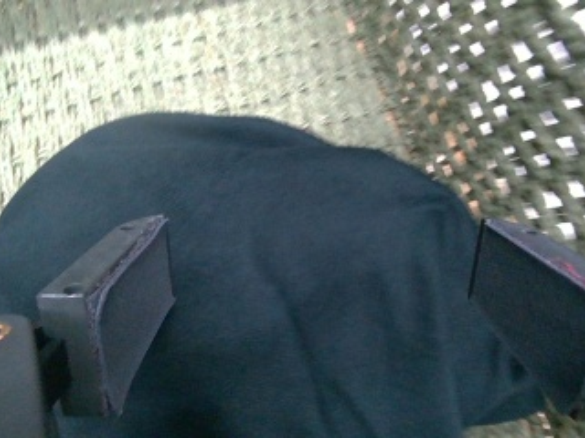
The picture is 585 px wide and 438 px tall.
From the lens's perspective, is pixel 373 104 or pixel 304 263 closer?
pixel 304 263

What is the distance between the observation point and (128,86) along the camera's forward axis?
0.707 feet

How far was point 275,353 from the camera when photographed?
0.121 meters

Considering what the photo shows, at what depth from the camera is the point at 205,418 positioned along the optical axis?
119 mm

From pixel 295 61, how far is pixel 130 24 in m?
0.099

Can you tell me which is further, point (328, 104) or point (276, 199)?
point (328, 104)

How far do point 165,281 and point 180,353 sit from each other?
3.4 centimetres

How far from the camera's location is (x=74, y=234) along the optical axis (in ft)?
0.410

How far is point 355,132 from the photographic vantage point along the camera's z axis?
8.40 inches

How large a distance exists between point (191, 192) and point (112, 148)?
0.127 feet

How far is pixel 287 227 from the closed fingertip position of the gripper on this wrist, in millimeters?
19

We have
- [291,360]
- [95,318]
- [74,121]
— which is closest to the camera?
[95,318]

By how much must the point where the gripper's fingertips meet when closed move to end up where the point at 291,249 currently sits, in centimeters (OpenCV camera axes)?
(-0.8, 0.3, 1.5)

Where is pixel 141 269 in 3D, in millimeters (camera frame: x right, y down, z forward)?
(-31, 10, 80)

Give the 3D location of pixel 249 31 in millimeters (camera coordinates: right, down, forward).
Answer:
(-26, -111, 233)

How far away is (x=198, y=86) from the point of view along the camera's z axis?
21.8 cm

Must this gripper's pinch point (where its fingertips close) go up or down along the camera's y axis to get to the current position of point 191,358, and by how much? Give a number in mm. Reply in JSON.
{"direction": "down", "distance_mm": 35}

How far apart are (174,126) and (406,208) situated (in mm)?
90

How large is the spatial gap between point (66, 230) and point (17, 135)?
113 mm

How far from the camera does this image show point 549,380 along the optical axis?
0.076 m

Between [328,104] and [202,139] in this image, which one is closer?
[202,139]

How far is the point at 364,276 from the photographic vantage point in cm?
13.2

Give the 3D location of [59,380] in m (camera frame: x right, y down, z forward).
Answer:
(-0.037, 0.026, 0.061)

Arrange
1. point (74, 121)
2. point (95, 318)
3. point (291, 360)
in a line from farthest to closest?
point (74, 121), point (291, 360), point (95, 318)

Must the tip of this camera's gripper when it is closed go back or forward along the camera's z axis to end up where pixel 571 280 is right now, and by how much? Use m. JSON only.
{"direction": "back", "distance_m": 0.043}

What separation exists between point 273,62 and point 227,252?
14.4 centimetres

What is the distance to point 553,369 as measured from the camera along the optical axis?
0.075 metres
